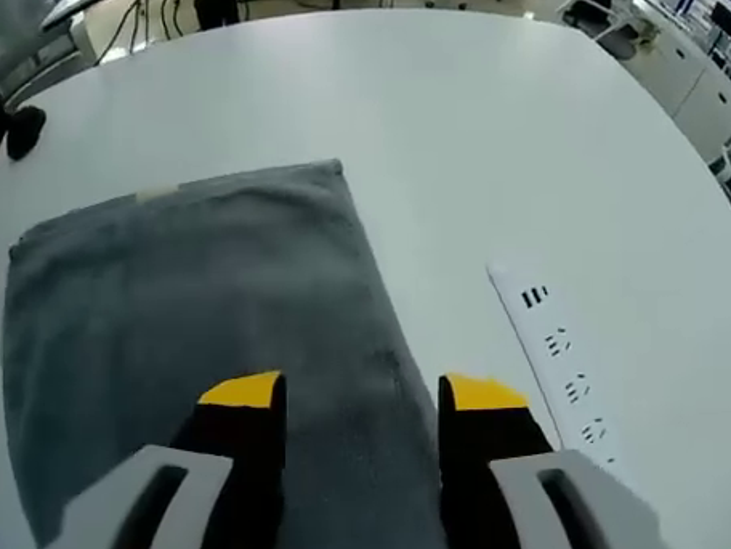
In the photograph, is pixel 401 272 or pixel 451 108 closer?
pixel 401 272

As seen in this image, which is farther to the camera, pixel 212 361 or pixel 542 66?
pixel 542 66

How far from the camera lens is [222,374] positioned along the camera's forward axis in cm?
19.5

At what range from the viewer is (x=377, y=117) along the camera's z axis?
0.303 m

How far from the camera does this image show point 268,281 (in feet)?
0.739

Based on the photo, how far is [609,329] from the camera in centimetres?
23.4

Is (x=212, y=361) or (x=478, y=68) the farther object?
(x=478, y=68)

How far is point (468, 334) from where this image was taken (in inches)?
8.90

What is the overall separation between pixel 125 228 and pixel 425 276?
0.242 meters

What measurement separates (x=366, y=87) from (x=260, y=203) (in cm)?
18.2

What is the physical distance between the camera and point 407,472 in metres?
0.182

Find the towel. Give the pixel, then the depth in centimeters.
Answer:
[193,333], 20.3 centimeters

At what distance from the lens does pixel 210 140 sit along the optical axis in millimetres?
274

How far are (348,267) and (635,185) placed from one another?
1.217 ft

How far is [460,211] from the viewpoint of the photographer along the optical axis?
267 mm

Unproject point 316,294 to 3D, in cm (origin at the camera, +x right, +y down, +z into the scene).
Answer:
(-3.2, 1.4, 22.6)

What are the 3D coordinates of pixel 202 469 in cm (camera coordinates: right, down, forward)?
(-3.4, 4.4, 5.9)

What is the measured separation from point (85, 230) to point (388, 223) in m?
0.265
